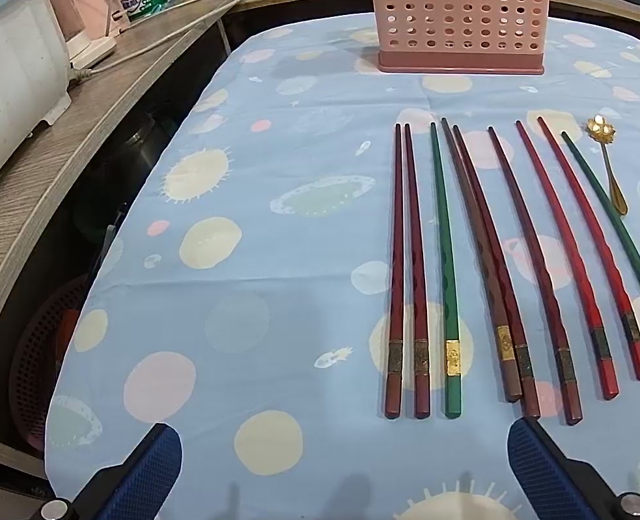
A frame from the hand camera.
Q: Tell me the distance between the camera and the point at <596, 189>. Use inches. Round it.
A: About 10 inches.
Q: Tell me whether the point at <606, 485> is closer to the camera than the point at <383, 64>.
A: Yes.
Q: Farther one, the point at <232, 452> or the point at <140, 154>?
A: The point at <140, 154>.
Q: Which has the larger distance to the camera, the point at <240, 470> or the point at <37, 77>?
A: The point at <37, 77>.
Q: distance the point at <606, 485> and the point at <140, 154>
Use inches. Round it.
A: About 26 inches.
